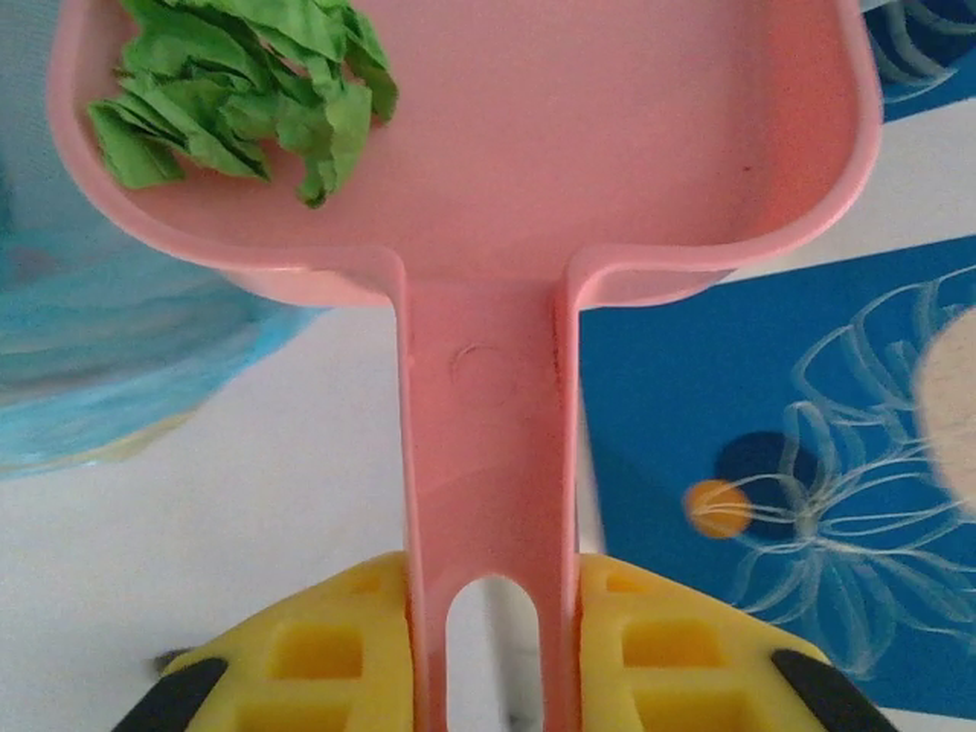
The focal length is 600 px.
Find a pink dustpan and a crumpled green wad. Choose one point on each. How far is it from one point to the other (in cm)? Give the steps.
Pink dustpan: at (610, 138), depth ≈ 12.6 cm
Crumpled green wad: at (246, 92), depth ≈ 10.7 cm
Difference in the image plane ≈ 6.9 cm
Depth difference = 12.6 − 10.7 = 1.9 cm
Straight-line distance = √(difference in the image plane² + depth difference²) = √(6.9² + 1.9²) = 7.2 cm
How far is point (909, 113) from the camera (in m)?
0.507
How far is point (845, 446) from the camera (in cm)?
55.2
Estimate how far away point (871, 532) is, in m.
0.547
